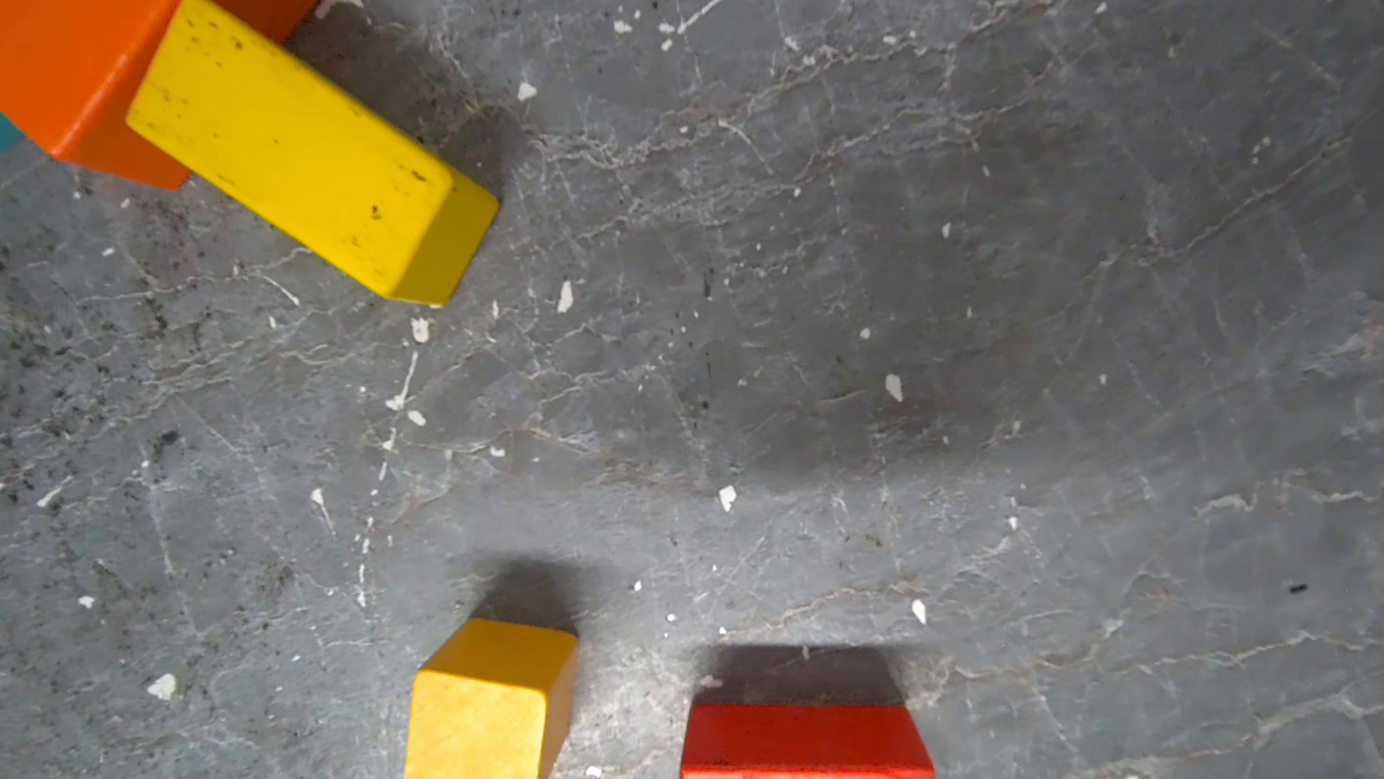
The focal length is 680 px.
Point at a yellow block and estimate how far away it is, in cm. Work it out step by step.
Pixel: (233, 108)
Edges: (268, 220), (350, 96)
Apparent size = √((350 - 268)² + (220 - 96)²) = 149 px
Actual size ≈ 2.8 cm
Distance from the camera = focal length × actual size / apparent size = 680 × 2.8 / 149 = 12.8 cm
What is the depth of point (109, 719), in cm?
17.8
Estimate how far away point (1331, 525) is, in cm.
18.4
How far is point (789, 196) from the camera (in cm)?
16.6
